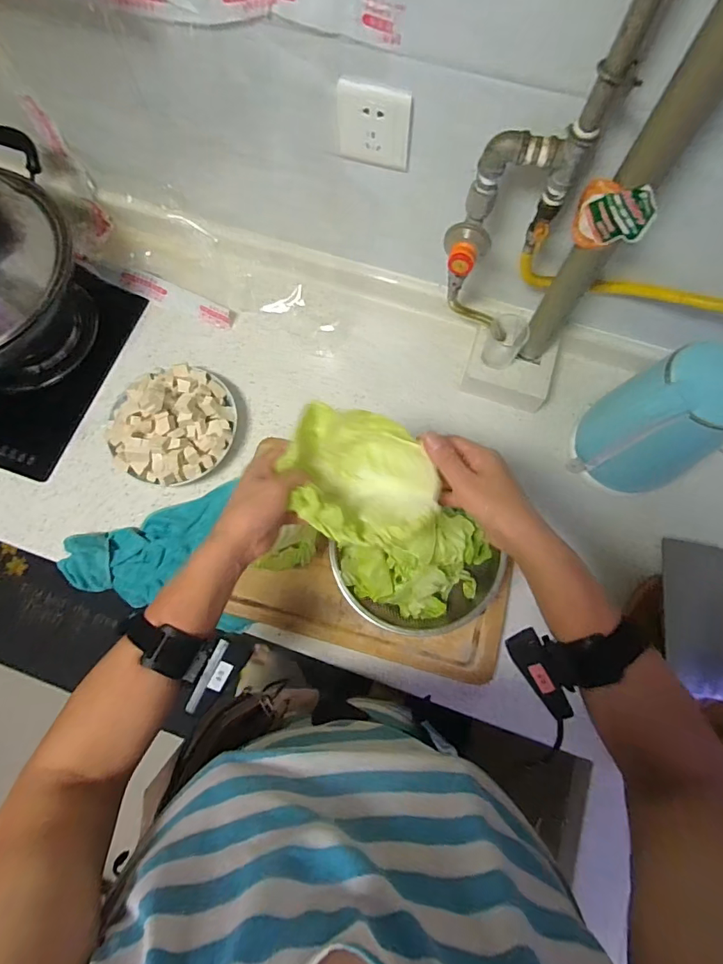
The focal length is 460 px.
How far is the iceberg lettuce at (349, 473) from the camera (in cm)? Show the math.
Edges: (278, 468), (434, 468)
True size ≈ 15.5 cm
Apparent size = 434 - 278 = 156 px
Distance = focal length × true size / apparent size = 460 × 15.5 / 156 = 45.7 cm
